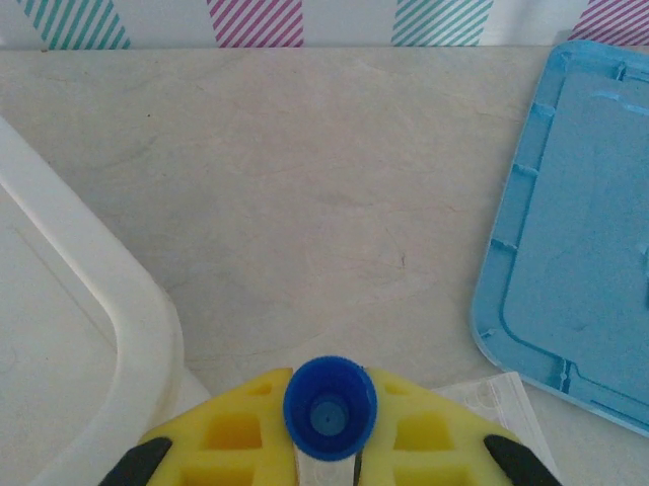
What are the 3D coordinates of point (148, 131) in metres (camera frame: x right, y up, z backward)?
(-0.150, 0.100, -0.348)

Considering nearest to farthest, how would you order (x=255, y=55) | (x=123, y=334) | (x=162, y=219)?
1. (x=123, y=334)
2. (x=162, y=219)
3. (x=255, y=55)

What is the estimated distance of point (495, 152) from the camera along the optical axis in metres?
0.337

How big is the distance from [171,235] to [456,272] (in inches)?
8.37

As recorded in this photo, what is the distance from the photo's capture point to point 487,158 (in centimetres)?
33.4

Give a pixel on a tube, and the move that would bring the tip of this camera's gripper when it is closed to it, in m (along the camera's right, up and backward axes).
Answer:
(330,408), offset (0.000, 0.006, 0.023)

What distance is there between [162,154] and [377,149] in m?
0.182

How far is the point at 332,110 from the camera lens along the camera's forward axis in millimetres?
358

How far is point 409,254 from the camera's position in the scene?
0.963ft

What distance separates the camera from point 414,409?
0.233 feet

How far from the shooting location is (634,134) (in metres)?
0.338

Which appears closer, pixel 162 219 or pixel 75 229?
pixel 75 229

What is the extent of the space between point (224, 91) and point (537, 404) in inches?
13.88

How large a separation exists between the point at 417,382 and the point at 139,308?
0.663 feet

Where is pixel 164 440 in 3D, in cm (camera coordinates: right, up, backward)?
(-2.4, -3.1, -6.2)

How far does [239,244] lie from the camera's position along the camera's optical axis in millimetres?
297

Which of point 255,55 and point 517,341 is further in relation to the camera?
point 255,55

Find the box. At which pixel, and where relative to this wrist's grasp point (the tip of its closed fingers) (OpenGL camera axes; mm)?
[123,324], offset (-48, 16, -1)

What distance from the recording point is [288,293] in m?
0.280
